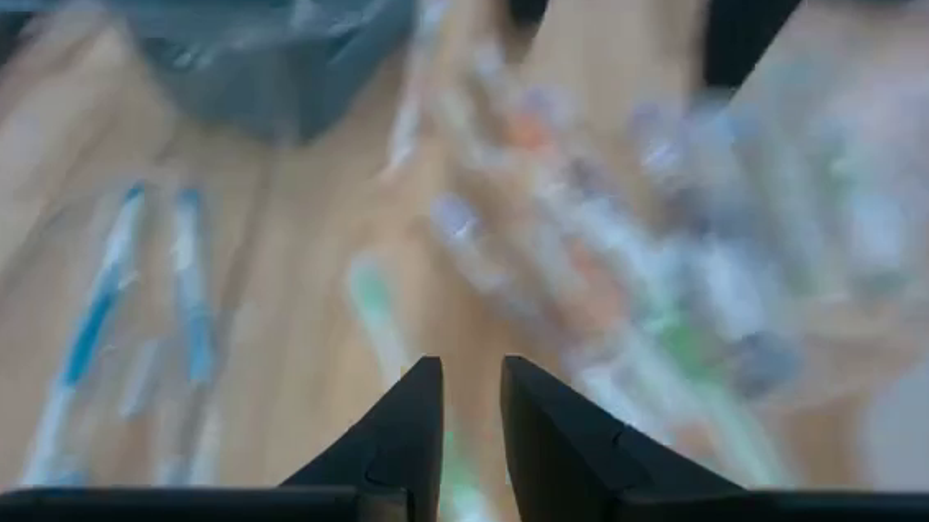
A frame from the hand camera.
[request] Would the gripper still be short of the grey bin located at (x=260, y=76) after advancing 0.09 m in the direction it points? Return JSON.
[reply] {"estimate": true}
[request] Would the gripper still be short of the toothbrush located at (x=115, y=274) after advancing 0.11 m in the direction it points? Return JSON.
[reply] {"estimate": true}
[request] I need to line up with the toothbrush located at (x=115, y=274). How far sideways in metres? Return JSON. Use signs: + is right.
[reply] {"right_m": -0.170}
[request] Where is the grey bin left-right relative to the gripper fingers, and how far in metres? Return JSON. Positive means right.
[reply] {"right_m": -0.101}
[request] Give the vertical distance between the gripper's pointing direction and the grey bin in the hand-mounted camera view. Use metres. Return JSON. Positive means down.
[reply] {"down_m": -0.064}
